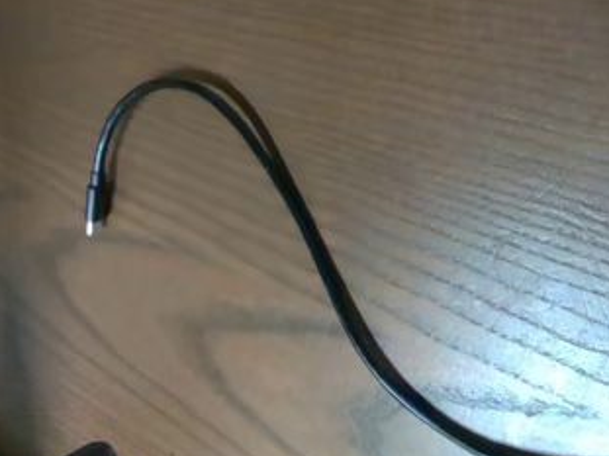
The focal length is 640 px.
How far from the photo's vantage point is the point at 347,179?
23.5 cm

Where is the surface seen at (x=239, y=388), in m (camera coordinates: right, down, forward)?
(-0.027, 0.072, 0.289)

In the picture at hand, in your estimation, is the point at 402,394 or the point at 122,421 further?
the point at 122,421

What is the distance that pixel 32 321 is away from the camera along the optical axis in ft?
1.271

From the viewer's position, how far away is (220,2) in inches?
10.32

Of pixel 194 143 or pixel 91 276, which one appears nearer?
pixel 194 143

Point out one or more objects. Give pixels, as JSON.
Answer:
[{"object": "long black cable", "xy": [335, 288]}]

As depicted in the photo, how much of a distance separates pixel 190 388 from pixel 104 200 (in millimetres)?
98

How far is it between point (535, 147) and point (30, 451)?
36.4cm

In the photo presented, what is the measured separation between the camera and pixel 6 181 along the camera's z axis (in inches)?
14.91

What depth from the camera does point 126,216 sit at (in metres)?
0.319

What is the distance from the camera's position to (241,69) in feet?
0.853

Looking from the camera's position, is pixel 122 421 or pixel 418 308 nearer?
pixel 418 308

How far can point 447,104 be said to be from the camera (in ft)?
0.676

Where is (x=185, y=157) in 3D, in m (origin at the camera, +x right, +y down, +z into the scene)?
(-0.049, -0.030, 0.288)

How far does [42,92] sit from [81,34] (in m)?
0.044

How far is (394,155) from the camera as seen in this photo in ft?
0.727

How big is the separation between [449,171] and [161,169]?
14.2 cm
